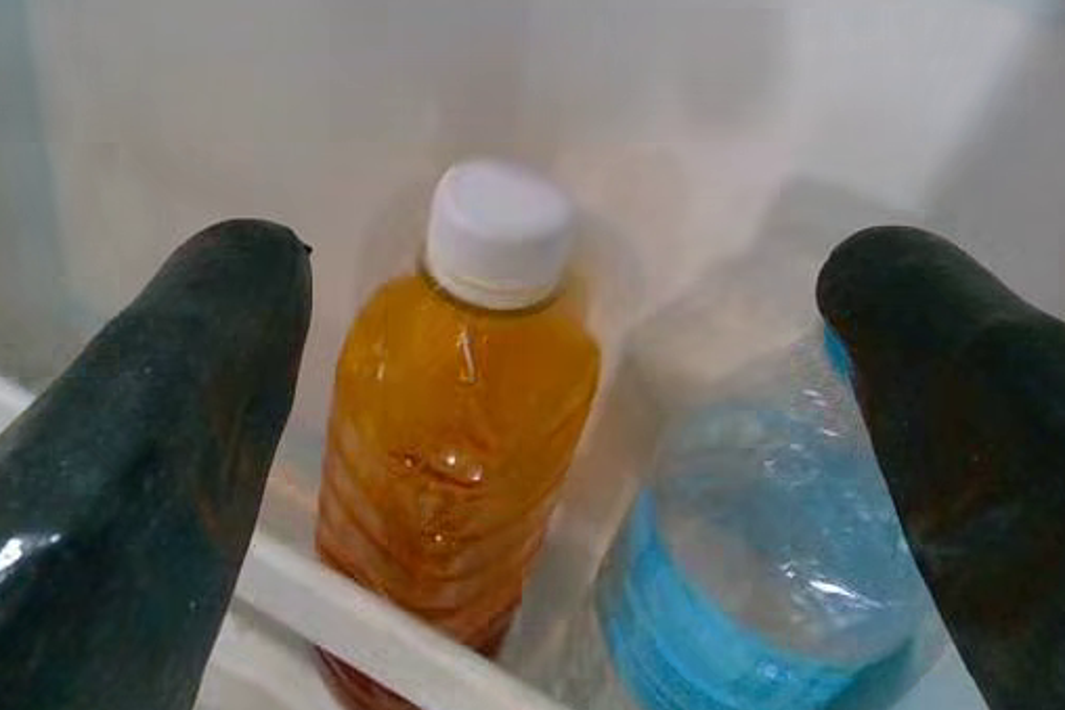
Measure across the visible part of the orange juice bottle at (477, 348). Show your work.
True span ~ 9.5 cm
Edges: (387, 595), (540, 178)
Apparent span = sqrt((540 - 387)**2 + (595 - 178)**2) = 444 px
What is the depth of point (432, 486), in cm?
16.8
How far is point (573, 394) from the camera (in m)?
0.171
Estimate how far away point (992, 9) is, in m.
0.137
